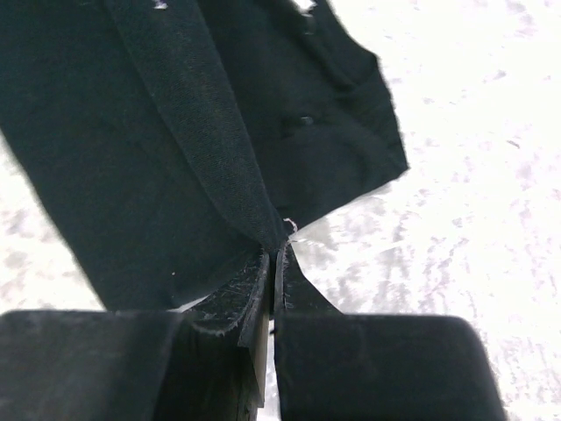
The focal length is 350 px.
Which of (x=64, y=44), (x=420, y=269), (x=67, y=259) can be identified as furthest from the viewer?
(x=420, y=269)

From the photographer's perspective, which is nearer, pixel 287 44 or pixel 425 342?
pixel 425 342

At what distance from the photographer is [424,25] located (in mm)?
282

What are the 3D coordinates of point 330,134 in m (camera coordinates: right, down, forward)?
(0.034, -0.058, 0.271)

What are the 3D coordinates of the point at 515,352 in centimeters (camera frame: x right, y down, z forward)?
(21.4, 13.4, 31.9)

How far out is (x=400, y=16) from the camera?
278 mm

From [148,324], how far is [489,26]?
0.35 meters

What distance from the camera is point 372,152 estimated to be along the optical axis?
0.27 m

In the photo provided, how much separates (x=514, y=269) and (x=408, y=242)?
0.351ft

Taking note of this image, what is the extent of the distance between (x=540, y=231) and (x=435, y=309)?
0.395ft

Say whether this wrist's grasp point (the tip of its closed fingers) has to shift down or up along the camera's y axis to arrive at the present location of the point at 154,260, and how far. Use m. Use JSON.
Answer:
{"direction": "down", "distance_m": 0.021}

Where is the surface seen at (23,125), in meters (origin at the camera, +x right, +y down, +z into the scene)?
(-0.188, -0.059, 0.242)

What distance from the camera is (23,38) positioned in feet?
0.76

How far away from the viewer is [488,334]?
314 millimetres

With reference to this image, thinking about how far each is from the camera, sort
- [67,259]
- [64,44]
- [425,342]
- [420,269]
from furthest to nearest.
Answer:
[420,269] → [67,259] → [64,44] → [425,342]

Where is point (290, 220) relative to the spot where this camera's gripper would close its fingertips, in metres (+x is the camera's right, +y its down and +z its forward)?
(0.008, -0.009, 0.130)

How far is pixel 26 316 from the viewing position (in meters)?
0.03

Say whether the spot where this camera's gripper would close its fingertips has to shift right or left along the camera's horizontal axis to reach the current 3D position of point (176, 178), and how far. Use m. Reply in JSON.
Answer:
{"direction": "left", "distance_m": 0.075}

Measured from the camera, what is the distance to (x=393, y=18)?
27.8 cm

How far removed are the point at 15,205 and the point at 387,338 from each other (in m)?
0.31

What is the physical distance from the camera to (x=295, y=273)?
0.356ft

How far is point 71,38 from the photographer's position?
0.765 feet

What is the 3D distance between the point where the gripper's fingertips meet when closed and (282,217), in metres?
0.13

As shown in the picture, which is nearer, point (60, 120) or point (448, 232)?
point (60, 120)

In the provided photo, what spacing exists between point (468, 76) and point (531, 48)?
0.06 meters

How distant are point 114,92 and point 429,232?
27.1cm
